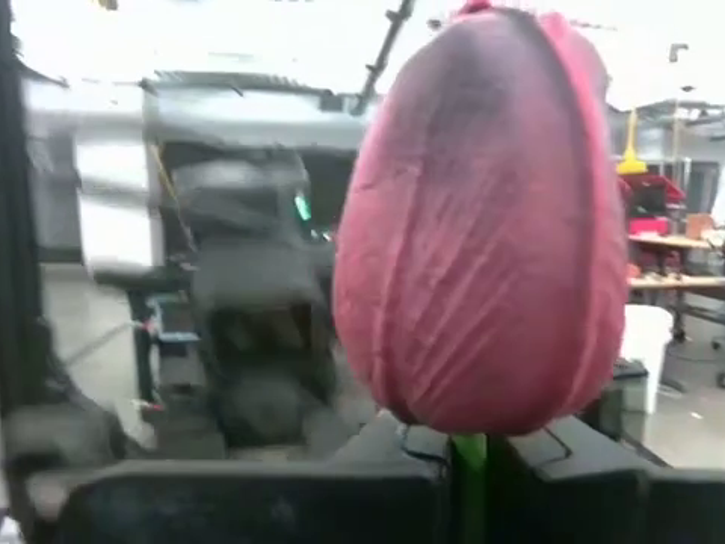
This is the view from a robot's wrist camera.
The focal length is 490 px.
Operator: Depth reading at point (x=104, y=159)?
A) 15.9 feet B) 32.0 feet C) 64.4 feet D) 129.6 feet
Robot: A
Operator: Please report the distance between the lens and the maroon tulip at (x=482, y=227).
A) 0.2 feet B) 0.1 feet
Robot: A
Operator: nearer the camera? point (x=115, y=29) or point (x=209, y=94)
A) point (x=115, y=29) B) point (x=209, y=94)
Robot: A
Operator: If I'm looking through this camera, how far away is point (x=89, y=163)?
A) 9.7 feet B) 3.6 feet C) 16.0 feet D) 5.9 feet
Robot: C
Operator: Which is at a greater distance from the camera, point (x=408, y=505) or point (x=718, y=351)?
A) point (x=408, y=505) B) point (x=718, y=351)
Robot: B
Operator: Say how far the maroon tulip at (x=482, y=227) is from point (x=115, y=29).
A) 15.2 feet B) 7.5 feet
Robot: A
Operator: Any idea how far point (x=712, y=316) is from point (x=408, y=505)?
A) 13.7 feet B) 26.6 feet
Robot: A
Operator: Measure the straight-line distance from point (x=104, y=159) to point (x=718, y=351).
A) 6.1 feet B) 18.8 feet C) 10.7 feet
Robot: B
